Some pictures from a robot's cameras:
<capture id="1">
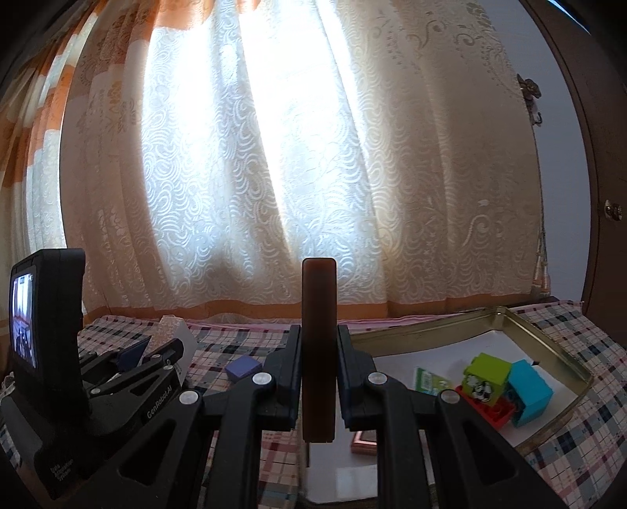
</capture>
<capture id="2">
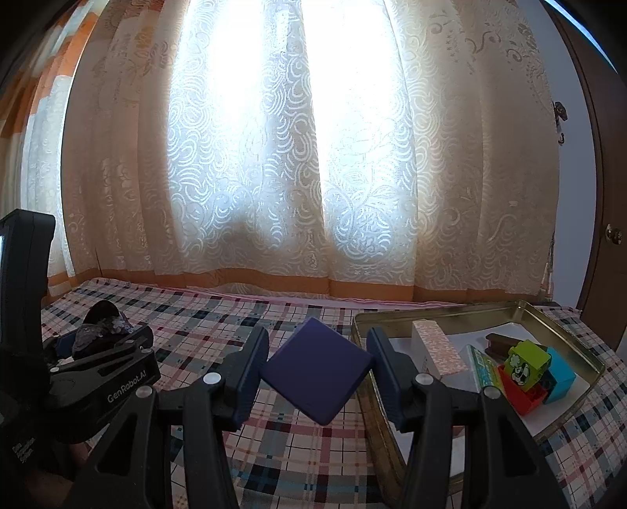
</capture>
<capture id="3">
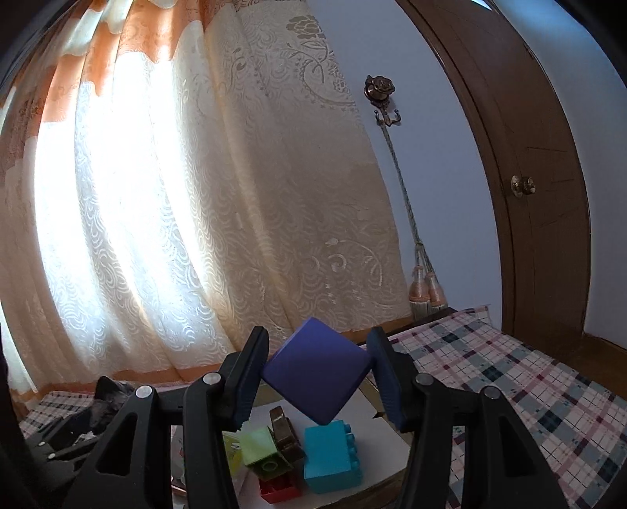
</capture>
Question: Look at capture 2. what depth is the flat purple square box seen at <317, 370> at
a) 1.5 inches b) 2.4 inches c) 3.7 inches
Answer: c

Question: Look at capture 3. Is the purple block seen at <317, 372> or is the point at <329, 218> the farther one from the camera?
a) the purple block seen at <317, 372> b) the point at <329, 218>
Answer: b

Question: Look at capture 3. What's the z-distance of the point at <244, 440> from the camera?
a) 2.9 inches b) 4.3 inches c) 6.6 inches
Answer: c

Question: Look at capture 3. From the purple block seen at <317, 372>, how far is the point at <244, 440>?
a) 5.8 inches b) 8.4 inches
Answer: a

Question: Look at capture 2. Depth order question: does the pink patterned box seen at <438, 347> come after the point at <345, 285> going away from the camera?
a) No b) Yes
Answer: a

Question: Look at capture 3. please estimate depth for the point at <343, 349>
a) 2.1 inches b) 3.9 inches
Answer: b

